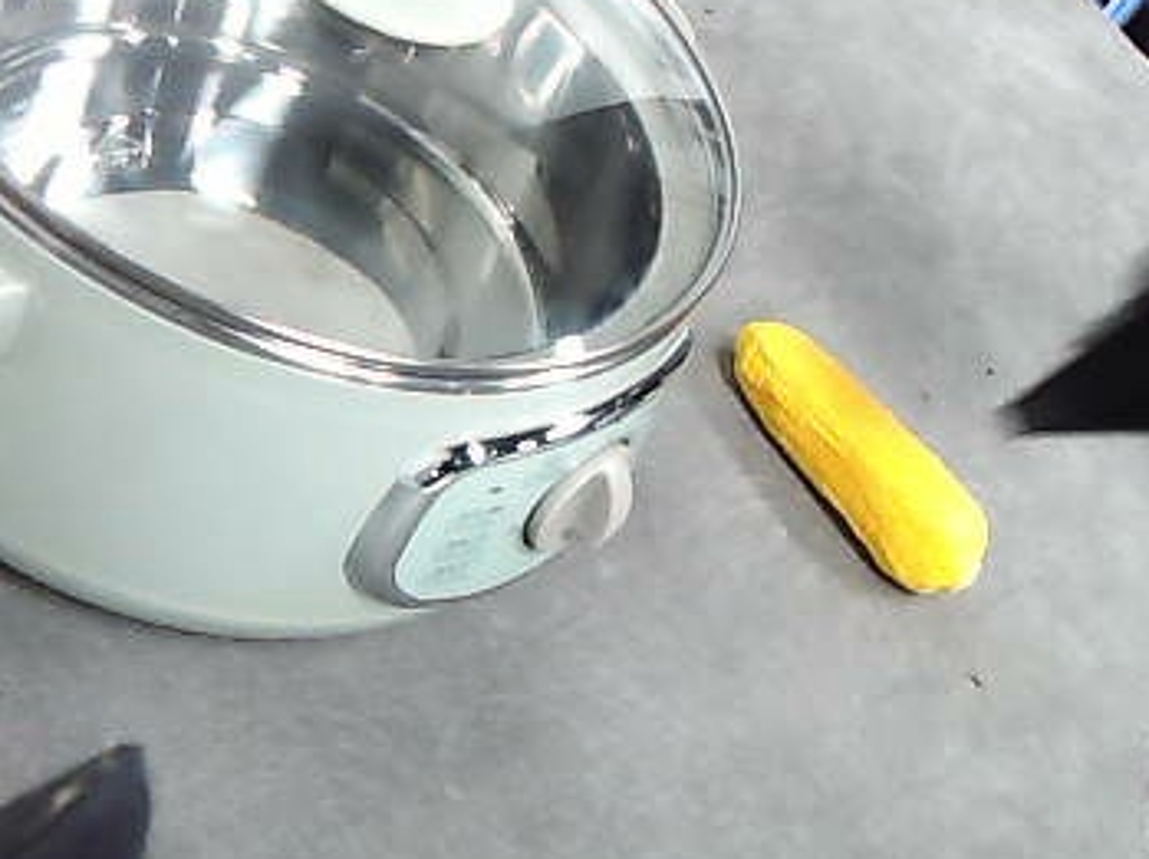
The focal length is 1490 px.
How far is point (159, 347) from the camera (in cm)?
33.2
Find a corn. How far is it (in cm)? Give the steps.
Pixel: (860, 452)
Opposite edges: (735, 340), (977, 582)
Size in the image = √((977 - 735)² + (582 - 340)²) = 342 px
Real size ≈ 13.8 cm
Depth = focal length · real size / size in the image = 1490 · 13.8 / 342 = 60.1 cm
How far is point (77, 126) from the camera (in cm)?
46.3
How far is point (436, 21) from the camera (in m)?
0.377
